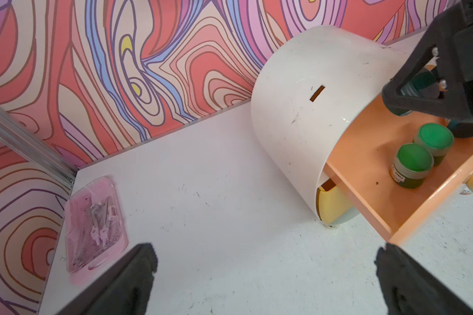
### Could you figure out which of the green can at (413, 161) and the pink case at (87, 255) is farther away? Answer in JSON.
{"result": "pink case"}

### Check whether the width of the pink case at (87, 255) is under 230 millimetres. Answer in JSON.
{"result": true}

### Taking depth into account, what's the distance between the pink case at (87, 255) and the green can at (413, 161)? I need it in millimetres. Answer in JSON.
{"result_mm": 565}

